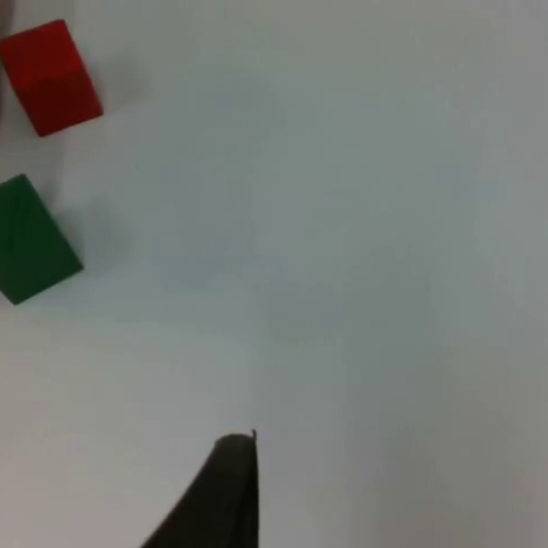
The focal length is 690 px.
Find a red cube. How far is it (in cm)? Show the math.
Pixel: (40, 57)
Opposite edges: (16, 92), (82, 63)
Apparent size = √((82 − 16)² + (92 − 63)²) = 72 px
Actual size ≈ 4.6 cm
Distance = focal length × actual size / apparent size = 690 × 4.6 / 72 = 44.1 cm
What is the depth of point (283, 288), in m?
0.44
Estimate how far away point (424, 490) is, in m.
0.38
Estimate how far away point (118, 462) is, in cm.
39.3
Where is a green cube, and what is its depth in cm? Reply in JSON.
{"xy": [11, 234], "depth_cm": 40.2}
